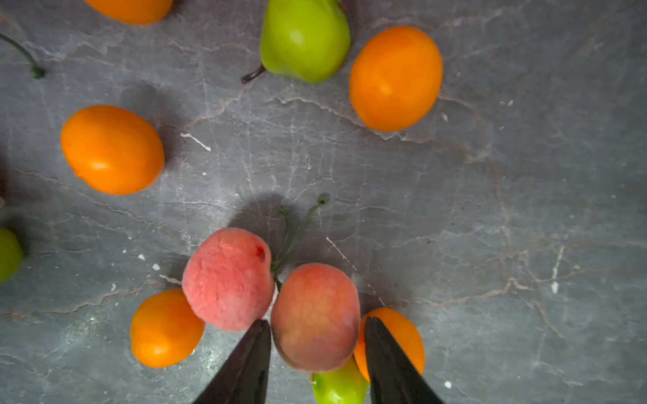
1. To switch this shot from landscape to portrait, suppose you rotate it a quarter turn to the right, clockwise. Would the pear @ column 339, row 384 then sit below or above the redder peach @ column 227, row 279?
below
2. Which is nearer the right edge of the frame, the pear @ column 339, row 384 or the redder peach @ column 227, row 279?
the pear
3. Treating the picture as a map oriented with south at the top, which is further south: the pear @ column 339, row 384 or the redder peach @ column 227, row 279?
the redder peach
